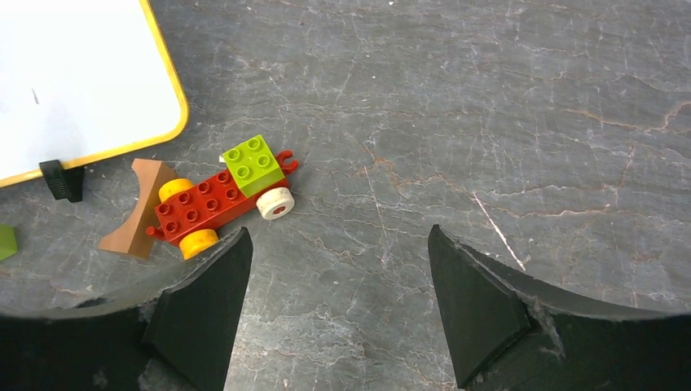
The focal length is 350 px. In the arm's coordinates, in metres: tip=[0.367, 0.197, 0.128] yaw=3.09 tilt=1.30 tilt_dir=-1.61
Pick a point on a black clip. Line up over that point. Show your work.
Black clip: pixel (63, 179)
Going straight down, the gripper lands at: (348, 284)
Gap right in the image: about -0.222 m
Gap up in the image: about 0.078 m
Image right, in the arm's axes = (cos(yaw), sin(yaw)) = (cos(3.09), sin(3.09)) = (-0.999, 0.052)
Image up, in the arm's axes = (-sin(yaw), cos(yaw)) = (-0.052, -0.999)
Move = gap right * image right + gap up * image up = -0.222 * (-0.999, 0.052) + 0.078 * (-0.052, -0.999) = (0.218, -0.089) m
New position = tip + move = (0.367, 0.197) + (0.218, -0.089) = (0.585, 0.108) m
Length of the move = sqrt(0.218^2 + (-0.089)^2) = 0.235 m
Lined up already (within 0.02 m)? 0.235 >= 0.02, so no
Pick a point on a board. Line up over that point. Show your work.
Board: pixel (94, 102)
Going straight down, the gripper lands at: (348, 284)
Gap right in the image: about -0.193 m
Gap up in the image: about 0.130 m
Image right, in the arm's axes = (cos(yaw), sin(yaw)) = (cos(3.09), sin(3.09)) = (-0.999, 0.052)
Image up, in the arm's axes = (-sin(yaw), cos(yaw)) = (-0.052, -0.999)
Move = gap right * image right + gap up * image up = -0.193 * (-0.999, 0.052) + 0.130 * (-0.052, -0.999) = (0.186, -0.140) m
New position = tip + move = (0.367, 0.197) + (0.186, -0.140) = (0.553, 0.057) m
Length of the move = sqrt(0.186^2 + (-0.140)^2) = 0.233 m
Lined up already (within 0.02 m)? 0.233 >= 0.02, so no
